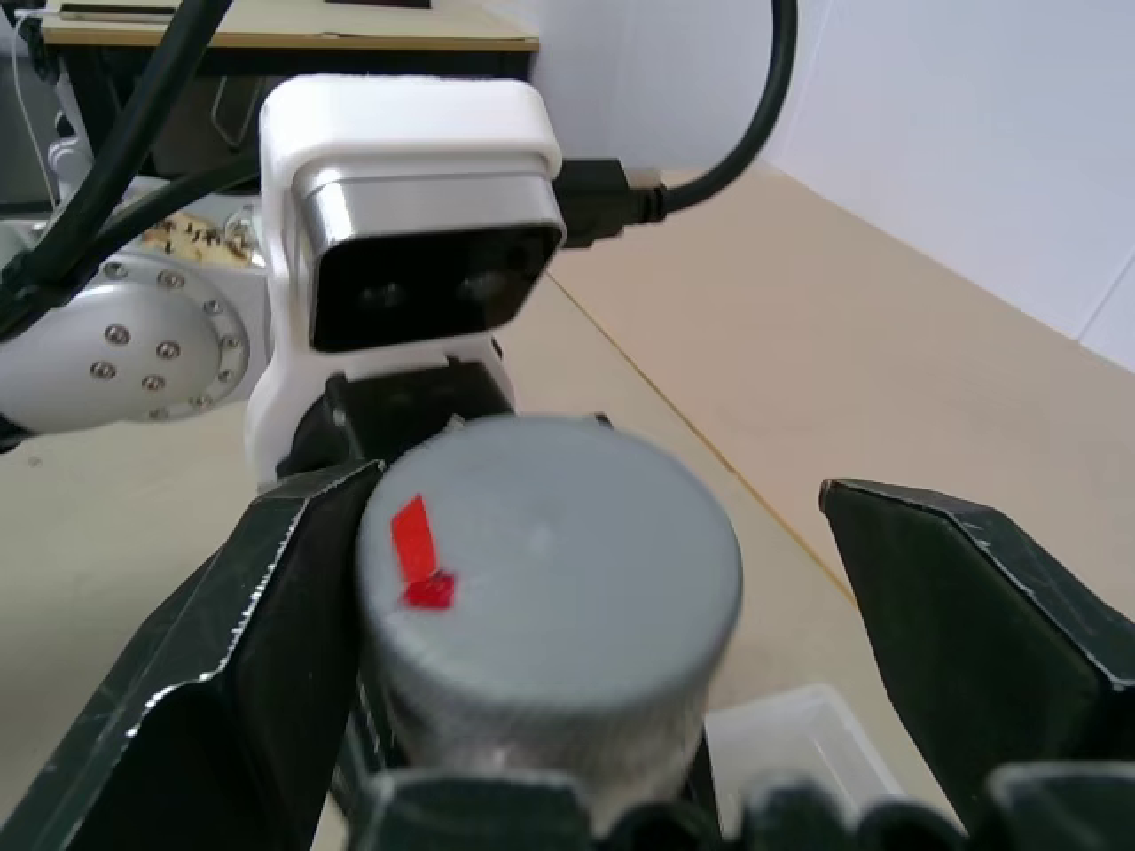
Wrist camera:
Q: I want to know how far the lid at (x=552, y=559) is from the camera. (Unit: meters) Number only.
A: 0.08
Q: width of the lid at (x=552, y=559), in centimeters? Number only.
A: 4
